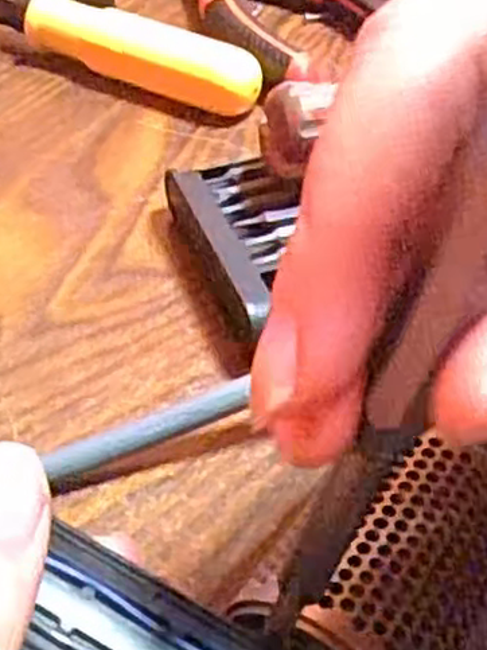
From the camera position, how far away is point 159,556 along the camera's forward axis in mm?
188

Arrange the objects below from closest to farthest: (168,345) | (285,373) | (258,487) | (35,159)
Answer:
(285,373), (258,487), (168,345), (35,159)

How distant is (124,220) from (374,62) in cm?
16.3

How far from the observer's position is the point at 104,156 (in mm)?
276

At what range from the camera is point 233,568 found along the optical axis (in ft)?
0.610

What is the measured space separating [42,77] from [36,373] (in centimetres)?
12.9

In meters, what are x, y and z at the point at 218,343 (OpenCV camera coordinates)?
(-0.006, 0.005, 0.229)

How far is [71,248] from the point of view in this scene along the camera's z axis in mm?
253

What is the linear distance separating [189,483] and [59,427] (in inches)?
1.26

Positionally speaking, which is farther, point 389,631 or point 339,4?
point 339,4

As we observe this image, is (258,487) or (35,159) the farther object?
(35,159)

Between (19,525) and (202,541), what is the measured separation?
7.8 cm

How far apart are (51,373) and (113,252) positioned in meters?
0.044

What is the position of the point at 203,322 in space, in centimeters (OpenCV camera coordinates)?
(-1.0, -0.1, 23.3)

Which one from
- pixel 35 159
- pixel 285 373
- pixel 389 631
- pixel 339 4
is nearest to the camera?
pixel 285 373

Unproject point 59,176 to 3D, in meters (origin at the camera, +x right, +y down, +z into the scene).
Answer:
(-0.053, -0.043, 0.270)

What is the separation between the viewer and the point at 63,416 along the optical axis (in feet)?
0.690

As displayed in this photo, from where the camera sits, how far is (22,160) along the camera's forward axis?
0.275 meters

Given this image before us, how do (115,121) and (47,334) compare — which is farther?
(115,121)

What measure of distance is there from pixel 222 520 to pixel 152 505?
0.59 inches

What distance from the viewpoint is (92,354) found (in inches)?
8.82

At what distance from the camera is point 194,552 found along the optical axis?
0.617ft

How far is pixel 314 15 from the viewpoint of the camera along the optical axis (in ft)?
1.095
